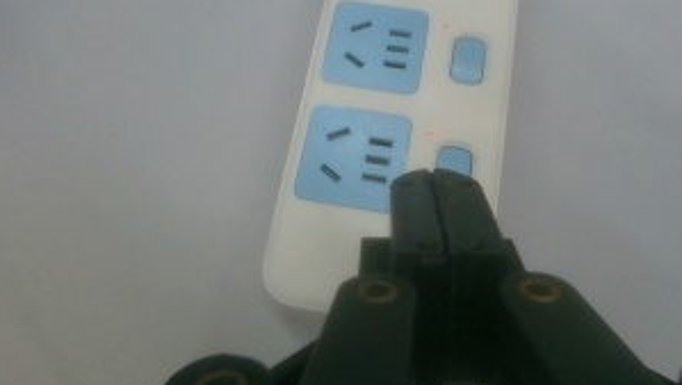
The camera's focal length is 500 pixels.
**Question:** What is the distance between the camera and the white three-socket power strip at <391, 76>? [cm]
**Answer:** 17cm

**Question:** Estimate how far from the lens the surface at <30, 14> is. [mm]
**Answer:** 223mm

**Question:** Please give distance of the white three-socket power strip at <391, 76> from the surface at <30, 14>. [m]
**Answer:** 0.16m

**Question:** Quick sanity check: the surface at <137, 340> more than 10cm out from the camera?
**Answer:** yes

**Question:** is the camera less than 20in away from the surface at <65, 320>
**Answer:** yes

